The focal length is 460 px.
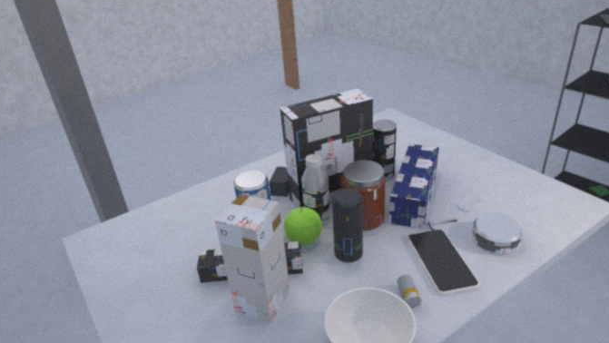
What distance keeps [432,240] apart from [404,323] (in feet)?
0.710

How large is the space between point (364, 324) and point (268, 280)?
0.544ft

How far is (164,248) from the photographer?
90.9 centimetres

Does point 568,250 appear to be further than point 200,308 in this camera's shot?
Yes

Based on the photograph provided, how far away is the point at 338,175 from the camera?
37.91 inches

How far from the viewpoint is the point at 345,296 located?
718mm

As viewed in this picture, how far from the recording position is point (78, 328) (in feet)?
6.247

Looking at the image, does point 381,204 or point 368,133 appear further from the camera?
point 368,133

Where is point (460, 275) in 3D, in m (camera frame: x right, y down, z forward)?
(0.265, 0.177, 0.781)

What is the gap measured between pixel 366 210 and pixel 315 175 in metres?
0.117

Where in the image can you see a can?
(496, 233)

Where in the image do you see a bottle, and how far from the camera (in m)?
[316,188], 0.876 m

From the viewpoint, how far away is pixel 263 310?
0.725 meters

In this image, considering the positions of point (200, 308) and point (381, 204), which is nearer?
point (200, 308)

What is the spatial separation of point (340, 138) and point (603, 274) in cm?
164.9

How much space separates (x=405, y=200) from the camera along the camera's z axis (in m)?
0.879

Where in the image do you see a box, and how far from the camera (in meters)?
(279, 182), 1.009 meters

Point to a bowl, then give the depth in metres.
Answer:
(370, 325), 0.712 metres

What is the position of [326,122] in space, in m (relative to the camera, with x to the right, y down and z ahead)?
(0.042, -0.093, 0.887)

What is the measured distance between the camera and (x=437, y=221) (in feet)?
2.976

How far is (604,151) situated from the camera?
219.1cm
